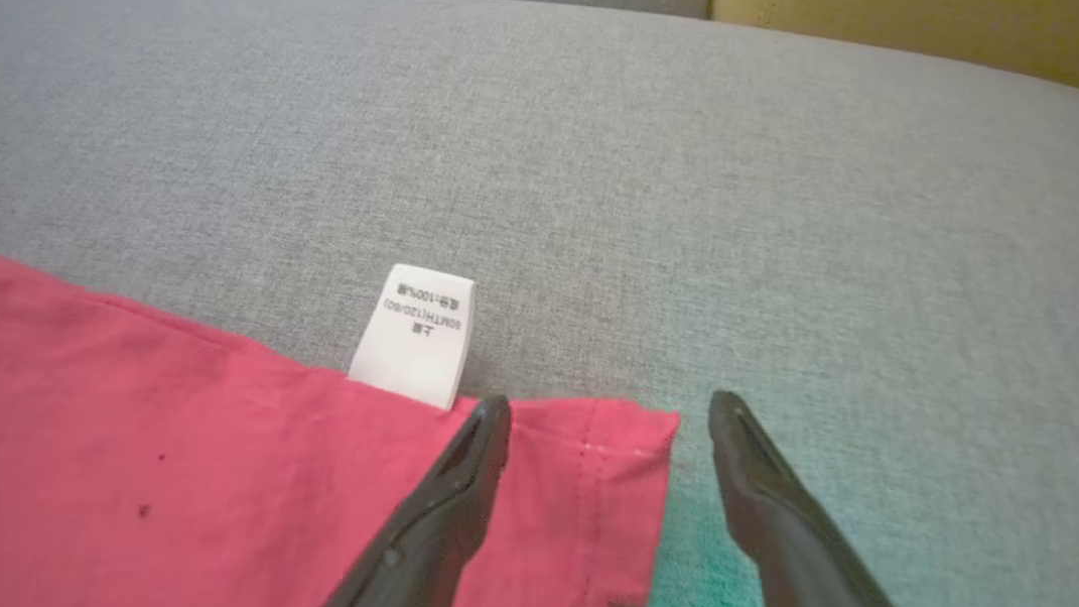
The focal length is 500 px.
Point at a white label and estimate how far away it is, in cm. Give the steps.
Pixel: (413, 334)
Endpoints: (398, 394), (440, 271)
Size in pixels = sqrt((440 - 398)**2 + (394 - 271)**2) = 130 px
Real size ~ 3.2 cm
Depth = focal length * real size / size in pixels = 500 * 3.2 / 130 = 12.3 cm
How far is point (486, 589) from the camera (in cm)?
10.7
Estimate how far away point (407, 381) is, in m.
0.123
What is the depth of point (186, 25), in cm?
21.5
